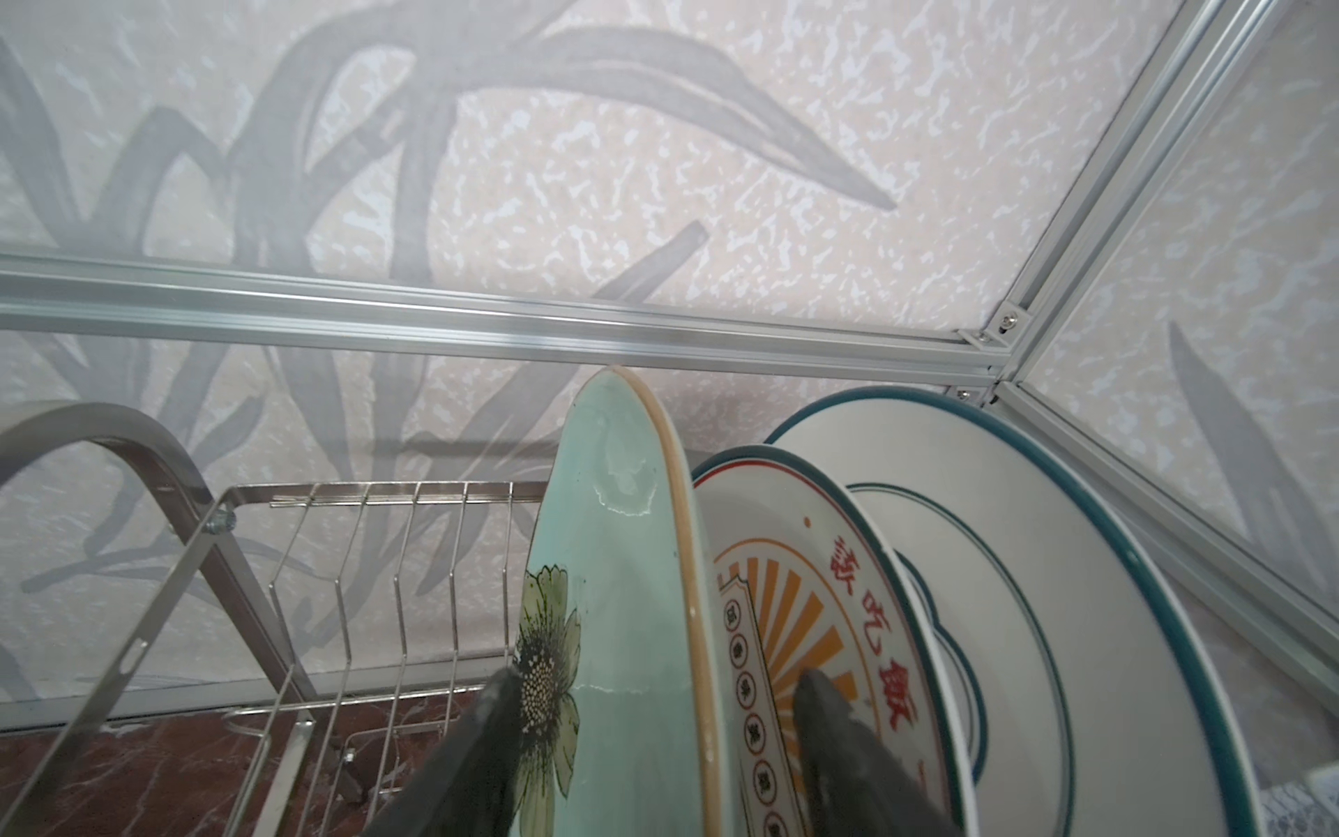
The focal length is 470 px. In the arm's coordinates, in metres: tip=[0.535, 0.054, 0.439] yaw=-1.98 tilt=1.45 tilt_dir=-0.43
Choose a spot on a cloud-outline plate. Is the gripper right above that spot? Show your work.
Cloud-outline plate: at (1015, 581)
Where the gripper would land: (657, 689)
Gap right in the picture: about 0.104 m
Gap up in the picture: about 0.037 m
Picture right, in the arm's axes = (cos(yaw), sin(yaw)) = (cos(-1.98), sin(-1.98)) = (-0.398, -0.917)
Picture up, in the arm's axes = (-sin(yaw), cos(yaw)) = (0.917, -0.398)
Move = gap right * picture right + gap up * picture up = 0.104 * (-0.398, -0.917) + 0.037 * (0.917, -0.398) = (-0.007, -0.110) m
New position = tip + move = (0.535, 0.054) + (-0.007, -0.110) = (0.528, -0.056) m
Length of the move = sqrt((-0.007)^2 + (-0.110)^2) = 0.110 m
Lined up (within 0.02 m)? 0.110 >= 0.02, so no
